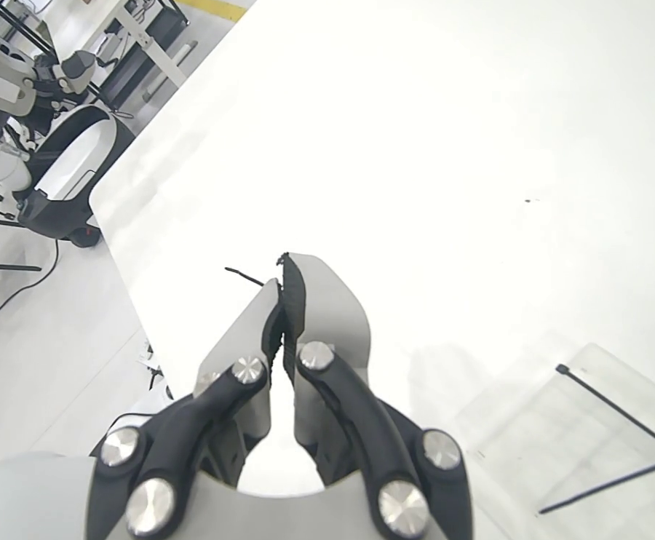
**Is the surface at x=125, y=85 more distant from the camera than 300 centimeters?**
No.

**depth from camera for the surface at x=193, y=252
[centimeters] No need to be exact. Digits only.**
40

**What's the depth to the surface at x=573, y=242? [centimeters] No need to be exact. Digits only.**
26

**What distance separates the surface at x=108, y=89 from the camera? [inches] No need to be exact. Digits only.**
86

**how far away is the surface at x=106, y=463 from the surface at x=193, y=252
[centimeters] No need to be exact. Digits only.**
36

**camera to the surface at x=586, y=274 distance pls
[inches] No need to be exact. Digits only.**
10

